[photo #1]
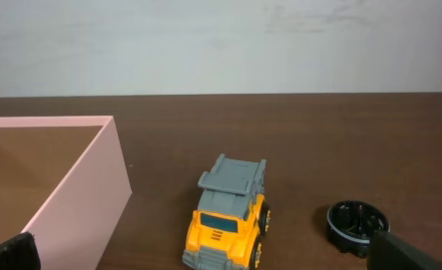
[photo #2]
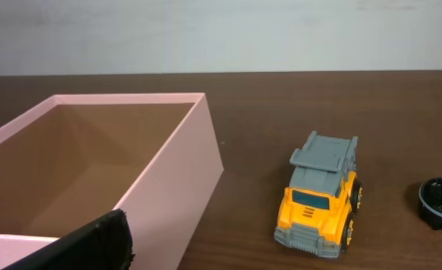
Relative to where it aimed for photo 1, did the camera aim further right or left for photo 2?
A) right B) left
B)
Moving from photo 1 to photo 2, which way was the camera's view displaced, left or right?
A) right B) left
B)
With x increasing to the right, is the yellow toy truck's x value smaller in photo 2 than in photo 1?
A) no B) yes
A)
